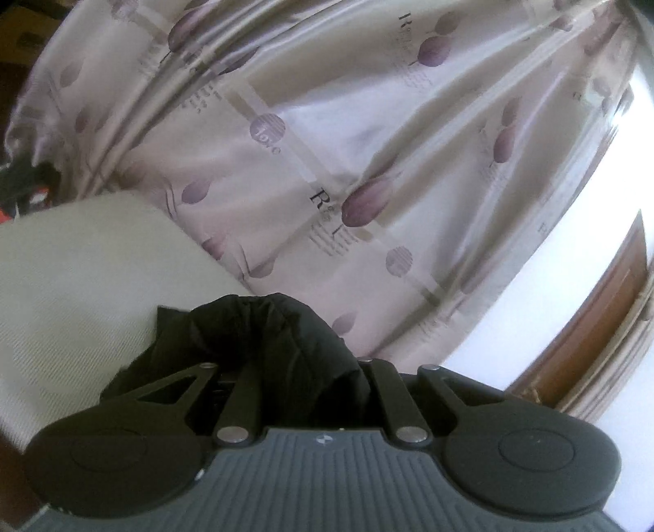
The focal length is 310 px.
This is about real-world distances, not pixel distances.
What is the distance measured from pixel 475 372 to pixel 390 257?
23.74 inches

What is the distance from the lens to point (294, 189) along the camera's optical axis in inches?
27.14

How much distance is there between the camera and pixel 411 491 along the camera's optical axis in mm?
42

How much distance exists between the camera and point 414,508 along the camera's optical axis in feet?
0.12

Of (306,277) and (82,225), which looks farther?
(306,277)

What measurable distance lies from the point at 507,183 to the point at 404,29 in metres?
0.52

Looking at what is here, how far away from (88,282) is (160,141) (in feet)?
1.22

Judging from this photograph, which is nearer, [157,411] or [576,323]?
[157,411]

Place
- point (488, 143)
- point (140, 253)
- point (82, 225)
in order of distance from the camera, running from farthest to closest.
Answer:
point (488, 143) → point (140, 253) → point (82, 225)

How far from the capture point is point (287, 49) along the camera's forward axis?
50.1 cm

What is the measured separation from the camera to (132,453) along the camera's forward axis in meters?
0.04

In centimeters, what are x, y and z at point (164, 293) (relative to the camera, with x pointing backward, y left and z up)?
(-45.5, 26.5, -4.1)

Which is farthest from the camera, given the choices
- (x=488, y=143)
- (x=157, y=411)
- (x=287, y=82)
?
(x=488, y=143)

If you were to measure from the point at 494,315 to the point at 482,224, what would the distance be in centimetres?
33.8

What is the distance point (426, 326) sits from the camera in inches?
31.70

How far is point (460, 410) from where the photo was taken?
6.6 centimetres

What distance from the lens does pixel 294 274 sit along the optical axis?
742mm

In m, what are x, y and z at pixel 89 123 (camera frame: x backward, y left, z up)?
(-0.522, 0.586, 0.363)

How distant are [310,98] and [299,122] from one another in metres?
0.06

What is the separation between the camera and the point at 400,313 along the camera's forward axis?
836 mm

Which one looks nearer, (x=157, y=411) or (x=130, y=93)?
(x=157, y=411)

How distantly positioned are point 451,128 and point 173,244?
68.2cm

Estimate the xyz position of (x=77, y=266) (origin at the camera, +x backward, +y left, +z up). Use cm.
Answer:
(-31.3, 33.8, 0.3)
